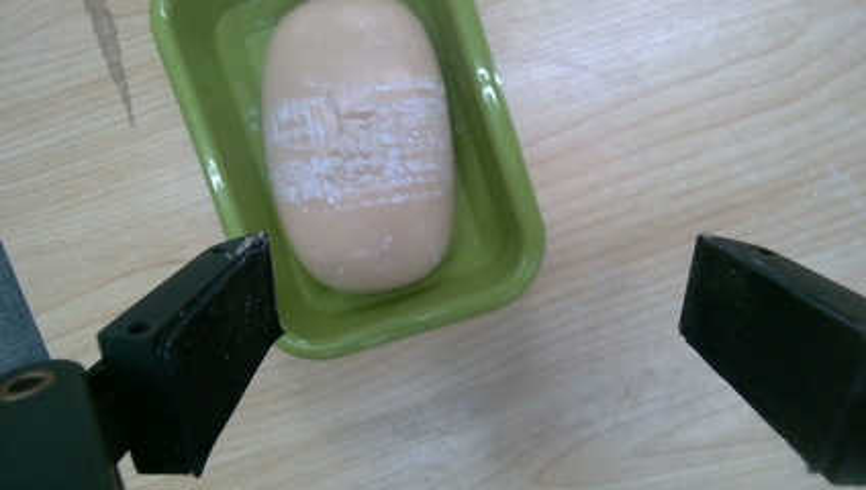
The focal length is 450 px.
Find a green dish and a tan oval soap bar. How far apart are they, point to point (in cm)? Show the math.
Green dish: pixel (211, 33), depth ~ 14.6 cm
Tan oval soap bar: pixel (356, 107), depth ~ 12.6 cm
Offset across the image ~ 6.0 cm
Depth offset = 14.6 - 12.6 = 2.0 cm
Straight-line distance = sqrt(offset across the image**2 + depth offset**2) = sqrt(6.0**2 + 2.0**2) = 6.3 cm
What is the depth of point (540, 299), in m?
0.168
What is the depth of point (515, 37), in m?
0.160
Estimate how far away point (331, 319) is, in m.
0.150
